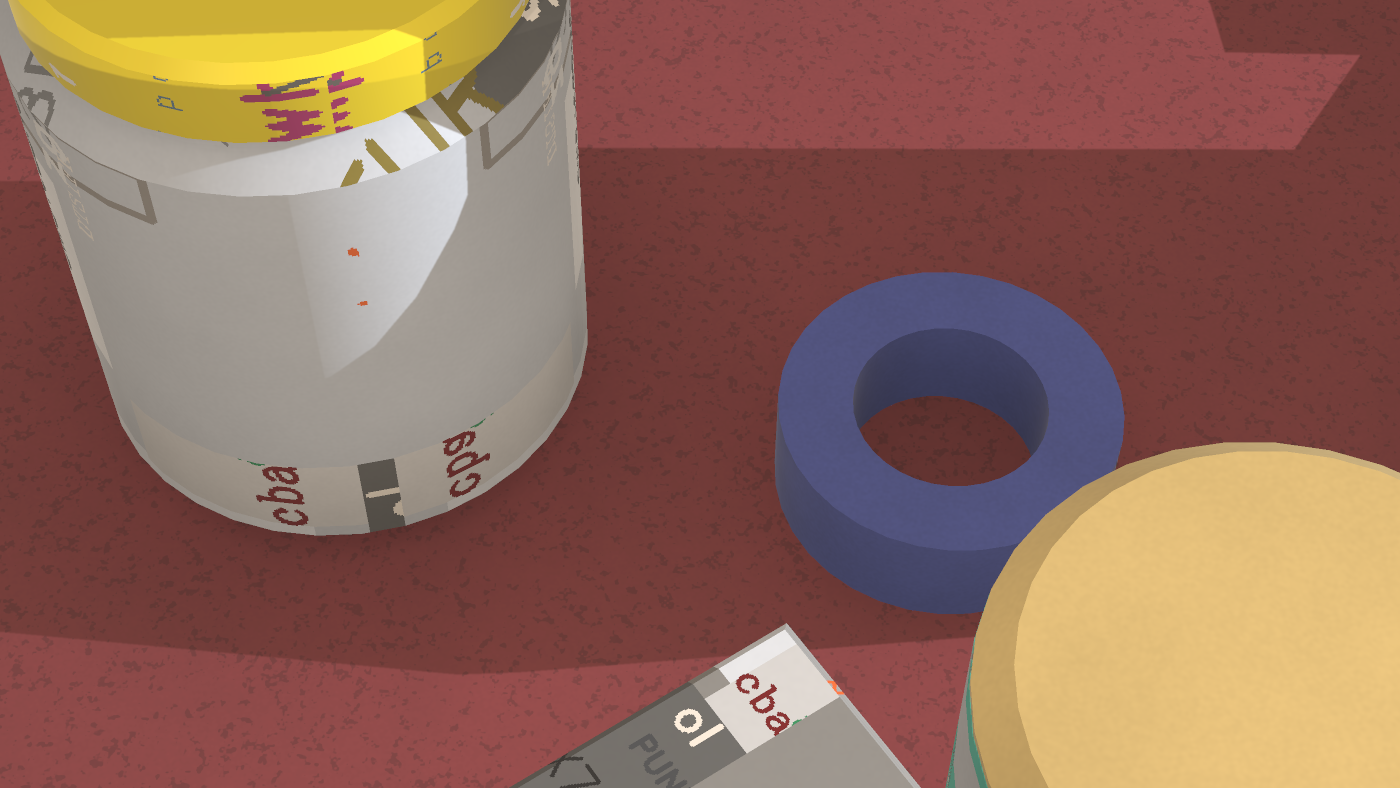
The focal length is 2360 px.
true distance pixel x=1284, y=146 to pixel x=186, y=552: 21.6 centimetres
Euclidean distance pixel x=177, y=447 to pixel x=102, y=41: 8.8 centimetres
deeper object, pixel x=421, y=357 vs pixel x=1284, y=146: pixel x=1284, y=146
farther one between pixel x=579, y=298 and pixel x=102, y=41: pixel x=579, y=298
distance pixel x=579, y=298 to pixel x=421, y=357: 4.4 centimetres
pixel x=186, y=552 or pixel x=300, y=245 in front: pixel x=300, y=245
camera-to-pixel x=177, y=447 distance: 37.7 centimetres
